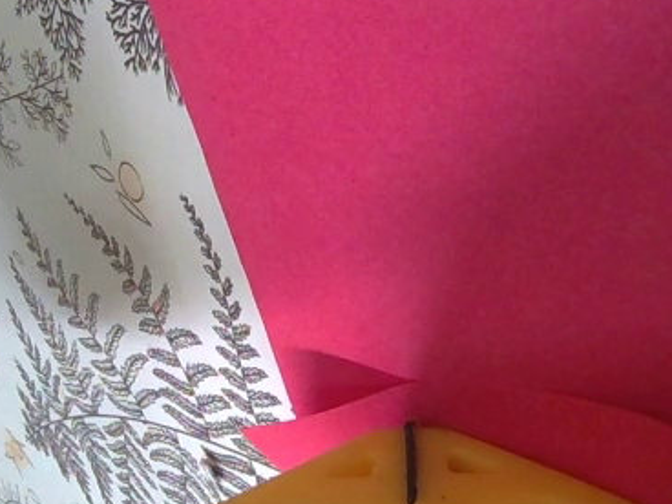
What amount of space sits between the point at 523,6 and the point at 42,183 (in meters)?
0.121

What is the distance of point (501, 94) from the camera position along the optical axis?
0.068m

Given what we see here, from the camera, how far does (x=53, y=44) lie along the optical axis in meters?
0.129

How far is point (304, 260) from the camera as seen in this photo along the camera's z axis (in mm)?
99

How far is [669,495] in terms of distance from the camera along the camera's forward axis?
68 millimetres

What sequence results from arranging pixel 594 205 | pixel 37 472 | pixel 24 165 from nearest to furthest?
1. pixel 594 205
2. pixel 24 165
3. pixel 37 472

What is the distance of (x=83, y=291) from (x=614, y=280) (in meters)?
0.123

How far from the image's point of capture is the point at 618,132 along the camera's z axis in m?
0.060

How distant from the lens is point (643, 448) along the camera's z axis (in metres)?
0.069

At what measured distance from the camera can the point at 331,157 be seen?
0.088 meters

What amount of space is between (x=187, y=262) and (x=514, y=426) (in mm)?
63

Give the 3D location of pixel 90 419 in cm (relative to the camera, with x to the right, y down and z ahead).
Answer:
(-5.9, 4.0, 18.3)

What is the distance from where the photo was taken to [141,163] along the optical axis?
12.2 centimetres

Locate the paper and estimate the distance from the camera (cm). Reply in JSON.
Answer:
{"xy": [581, 83], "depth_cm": 6.1}

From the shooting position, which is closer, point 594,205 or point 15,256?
point 594,205

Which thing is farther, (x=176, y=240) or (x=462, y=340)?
(x=176, y=240)

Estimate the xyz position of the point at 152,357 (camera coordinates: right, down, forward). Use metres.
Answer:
(-0.035, 0.020, 0.145)

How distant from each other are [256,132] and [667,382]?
0.196 feet
